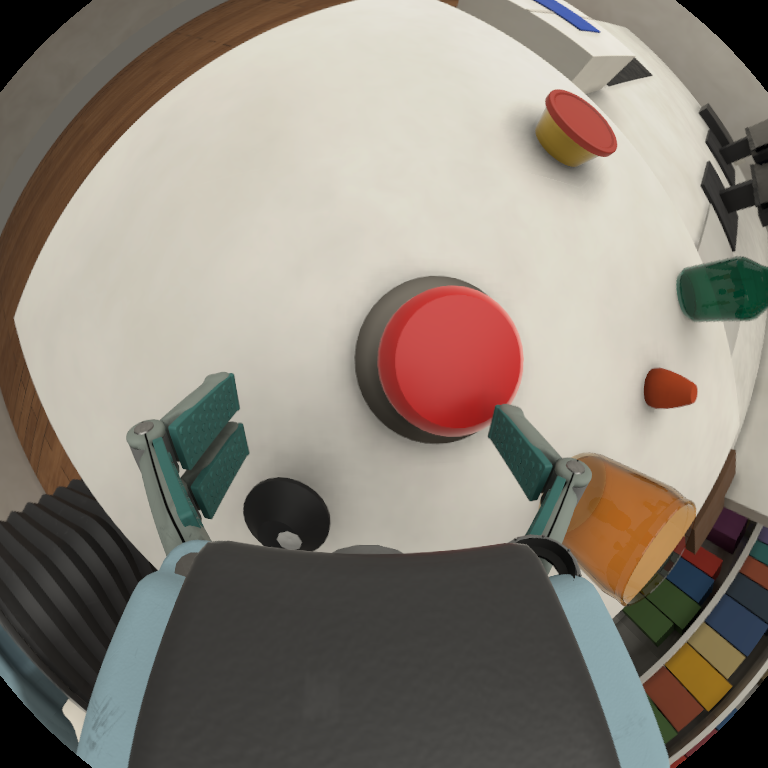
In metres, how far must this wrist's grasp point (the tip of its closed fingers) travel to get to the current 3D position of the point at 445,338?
0.058

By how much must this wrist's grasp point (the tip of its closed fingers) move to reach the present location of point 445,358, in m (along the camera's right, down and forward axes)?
(0.040, -0.030, 0.015)

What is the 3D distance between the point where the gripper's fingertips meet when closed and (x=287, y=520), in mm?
73

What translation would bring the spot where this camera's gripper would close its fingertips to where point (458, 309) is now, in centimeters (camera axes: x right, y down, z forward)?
(4.7, -5.6, 1.5)

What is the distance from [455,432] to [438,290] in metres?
0.079

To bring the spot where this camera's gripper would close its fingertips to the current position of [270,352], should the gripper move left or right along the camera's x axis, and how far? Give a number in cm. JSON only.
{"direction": "left", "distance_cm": 7.1}

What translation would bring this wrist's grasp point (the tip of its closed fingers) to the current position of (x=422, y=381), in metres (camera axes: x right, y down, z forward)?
(0.028, -0.018, 0.017)

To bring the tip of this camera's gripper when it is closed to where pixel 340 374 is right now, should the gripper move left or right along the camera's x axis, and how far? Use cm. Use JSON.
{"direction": "left", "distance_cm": 2.2}

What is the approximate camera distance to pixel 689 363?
0.223 meters

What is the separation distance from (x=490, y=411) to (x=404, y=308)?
0.074 meters

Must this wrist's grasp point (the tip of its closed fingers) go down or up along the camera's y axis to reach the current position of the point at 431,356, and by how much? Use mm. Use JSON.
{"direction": "up", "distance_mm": 30}

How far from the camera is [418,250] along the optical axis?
191 mm

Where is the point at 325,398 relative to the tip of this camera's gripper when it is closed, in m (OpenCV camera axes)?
(-0.032, -0.006, 0.065)

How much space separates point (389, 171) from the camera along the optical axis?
0.598 ft

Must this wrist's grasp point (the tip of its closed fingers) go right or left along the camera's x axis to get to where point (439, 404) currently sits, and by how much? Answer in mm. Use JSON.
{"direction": "right", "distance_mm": 37}

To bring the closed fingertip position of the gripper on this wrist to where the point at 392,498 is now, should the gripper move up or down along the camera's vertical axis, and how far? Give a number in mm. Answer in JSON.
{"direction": "down", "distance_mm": 70}

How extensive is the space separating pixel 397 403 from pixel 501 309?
3.15 inches

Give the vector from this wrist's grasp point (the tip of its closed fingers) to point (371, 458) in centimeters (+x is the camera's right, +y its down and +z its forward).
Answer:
(-0.1, 3.7, 7.2)

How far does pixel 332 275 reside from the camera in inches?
7.42

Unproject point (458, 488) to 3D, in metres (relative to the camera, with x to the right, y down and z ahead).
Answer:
(0.058, 0.081, 0.211)
